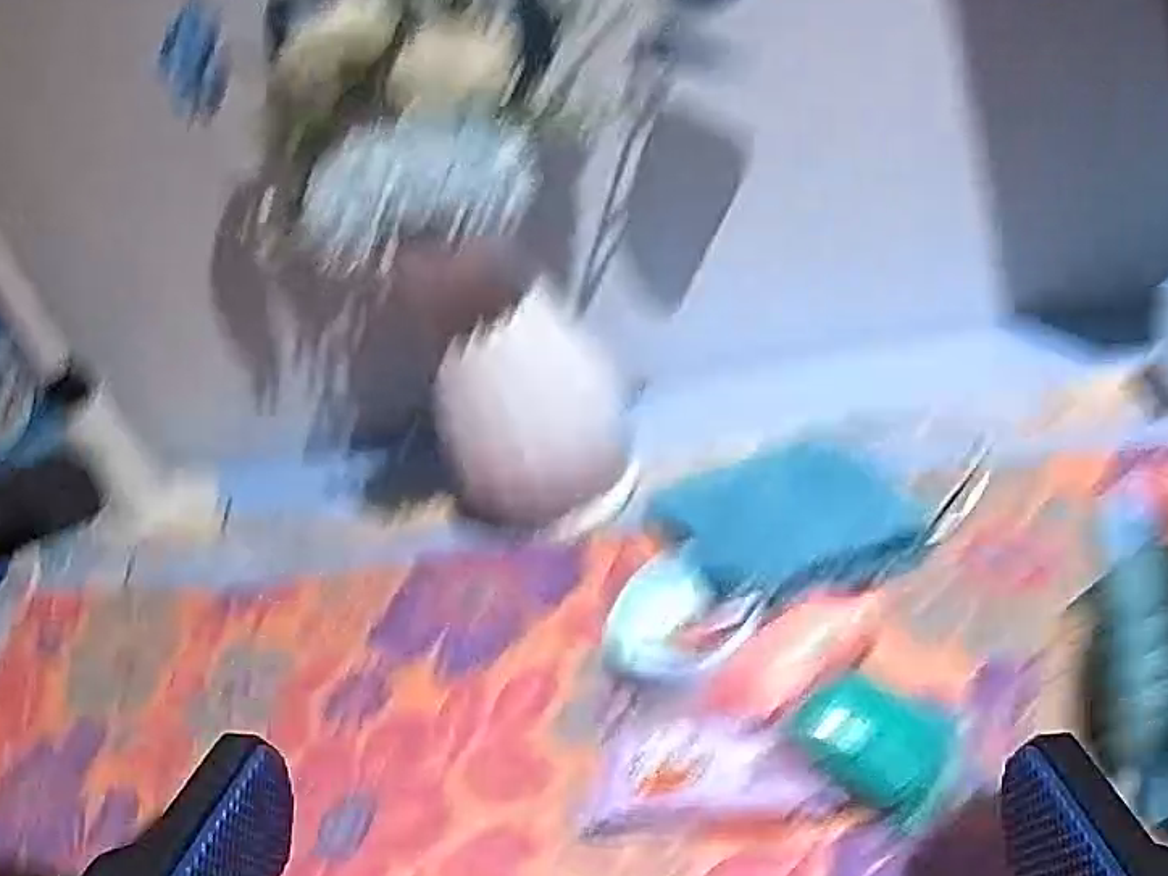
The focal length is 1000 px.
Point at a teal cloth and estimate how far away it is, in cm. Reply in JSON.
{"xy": [784, 523], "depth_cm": 40.2}
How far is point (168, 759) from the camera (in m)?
0.452
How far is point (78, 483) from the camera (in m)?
0.206
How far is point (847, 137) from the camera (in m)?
0.495
